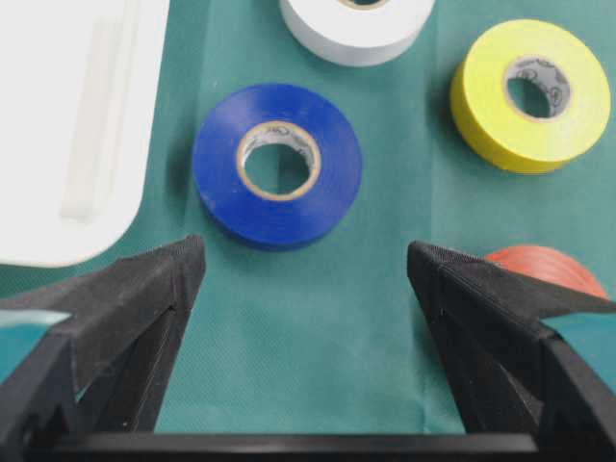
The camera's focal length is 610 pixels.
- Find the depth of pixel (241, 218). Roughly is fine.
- 26 cm.
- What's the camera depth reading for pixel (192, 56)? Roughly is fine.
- 29 cm.
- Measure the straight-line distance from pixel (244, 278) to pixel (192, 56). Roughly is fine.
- 11 cm.
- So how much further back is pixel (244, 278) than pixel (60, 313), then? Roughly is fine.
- 17 cm.
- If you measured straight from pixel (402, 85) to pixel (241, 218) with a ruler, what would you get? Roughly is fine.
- 11 cm.
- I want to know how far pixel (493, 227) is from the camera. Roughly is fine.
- 29 cm.
